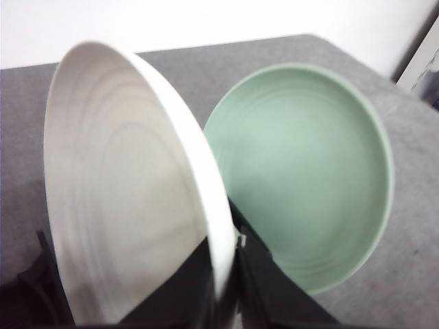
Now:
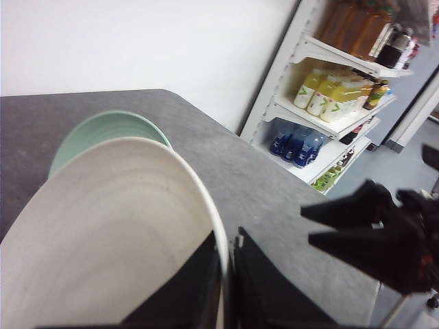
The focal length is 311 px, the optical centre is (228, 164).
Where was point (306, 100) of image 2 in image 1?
out of view
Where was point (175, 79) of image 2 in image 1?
[325, 19]
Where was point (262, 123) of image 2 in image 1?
[426, 73]
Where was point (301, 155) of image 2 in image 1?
out of view
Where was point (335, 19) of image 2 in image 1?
out of view
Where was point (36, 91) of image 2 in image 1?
[177, 44]
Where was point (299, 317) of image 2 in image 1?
on the gripper
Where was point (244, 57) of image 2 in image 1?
out of view
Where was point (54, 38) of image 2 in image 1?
out of view
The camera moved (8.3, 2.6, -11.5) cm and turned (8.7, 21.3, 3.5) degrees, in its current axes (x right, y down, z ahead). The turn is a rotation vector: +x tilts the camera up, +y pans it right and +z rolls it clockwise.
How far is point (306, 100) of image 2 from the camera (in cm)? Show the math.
Same point in image 1: out of view, so can't triangulate
Depth by eye: about 148.1 cm
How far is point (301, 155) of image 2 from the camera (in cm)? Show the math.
Same point in image 1: out of view, so can't triangulate
Depth by eye: about 168.1 cm
